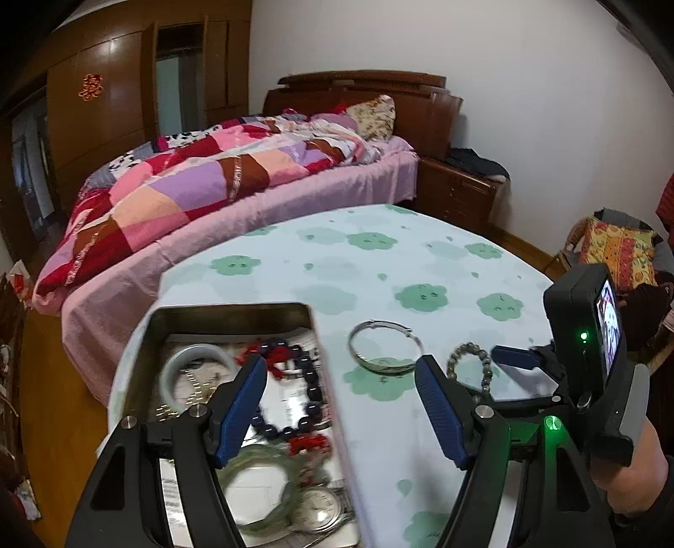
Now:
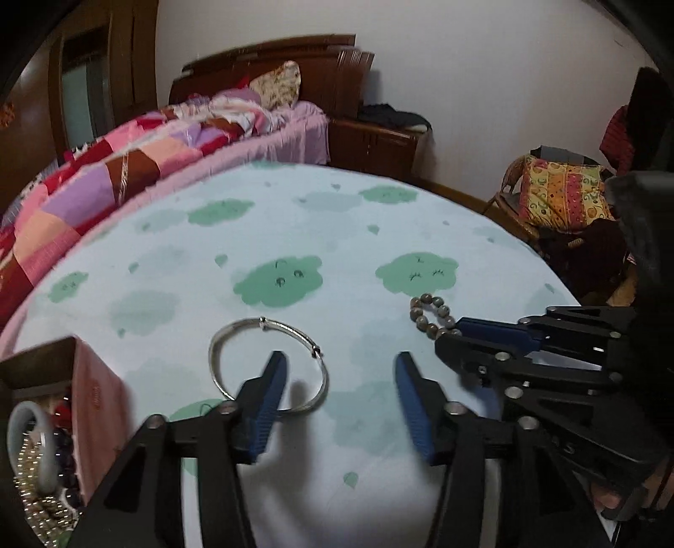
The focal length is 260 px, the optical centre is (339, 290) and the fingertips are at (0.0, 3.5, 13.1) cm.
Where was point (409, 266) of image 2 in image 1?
[495, 301]
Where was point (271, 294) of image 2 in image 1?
[418, 304]
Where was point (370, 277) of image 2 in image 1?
[473, 304]
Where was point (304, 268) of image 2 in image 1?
[437, 292]
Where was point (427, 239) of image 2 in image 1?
[507, 285]
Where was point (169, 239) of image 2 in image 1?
[337, 253]
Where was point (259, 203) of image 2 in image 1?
[400, 241]
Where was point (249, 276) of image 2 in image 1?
[404, 291]
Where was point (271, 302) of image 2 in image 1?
[419, 309]
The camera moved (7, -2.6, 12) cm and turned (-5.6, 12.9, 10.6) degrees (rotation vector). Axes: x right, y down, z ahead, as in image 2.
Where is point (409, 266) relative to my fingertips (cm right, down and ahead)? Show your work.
Same point in image 1: (495, 301)
Lens distortion: too large to triangulate
Estimated depth ≈ 20.0 cm
Right of the camera = (x - centre x) × depth / focal length = (409 - 339) × 20.0 / 260 = 5.4 cm
Down from the camera = (y - centre y) × depth / focal length = (266 - 290) × 20.0 / 260 = -1.8 cm
From the fingertips = (right, down, depth) - fingertips = (5.4, -1.8, 20.0) - (0.0, 3.5, 13.1) = (5.4, -5.3, 6.9) cm
Between the fingers? no
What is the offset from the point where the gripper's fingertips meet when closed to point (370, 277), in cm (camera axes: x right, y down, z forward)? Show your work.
Same point in image 1: (473, 304)
Lens distortion: too large to triangulate
Estimated depth ≈ 18.9 cm
Right of the camera = (x - centre x) × depth / focal length = (370 - 339) × 18.9 / 260 = 2.3 cm
Down from the camera = (y - centre y) × depth / focal length = (277 - 290) × 18.9 / 260 = -0.9 cm
From the fingertips = (right, down, depth) - fingertips = (2.3, -0.9, 18.9) - (0.0, 3.5, 13.1) = (2.3, -4.4, 5.8) cm
Between the fingers? no
